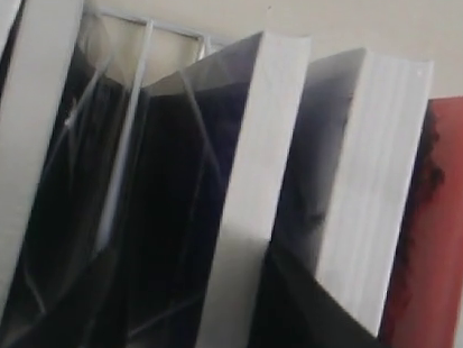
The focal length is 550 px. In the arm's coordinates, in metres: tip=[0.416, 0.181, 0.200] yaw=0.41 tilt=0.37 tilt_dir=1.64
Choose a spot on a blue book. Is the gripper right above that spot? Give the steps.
Blue book: pixel (252, 182)
Where the gripper would land: (197, 289)
Gap right in the image ≈ 0.011 m
Gap up in the image ≈ 0.023 m
Image right, in the arm's axes = (cos(yaw), sin(yaw)) = (cos(0.41), sin(0.41)) = (0.917, 0.399)
Image up, in the arm's axes = (-sin(yaw), cos(yaw)) = (-0.399, 0.917)
Move = gap right × image right + gap up × image up = 0.011 × (0.917, 0.399) + 0.023 × (-0.399, 0.917) = (0.001, 0.025) m
Goal = tip + move = (0.416, 0.181) + (0.001, 0.025) = (0.417, 0.206) m
Length of the move = √(0.001² + 0.025²) = 0.025 m
Lined up (within 0.02 m)? 0.025 ≥ 0.02, so no
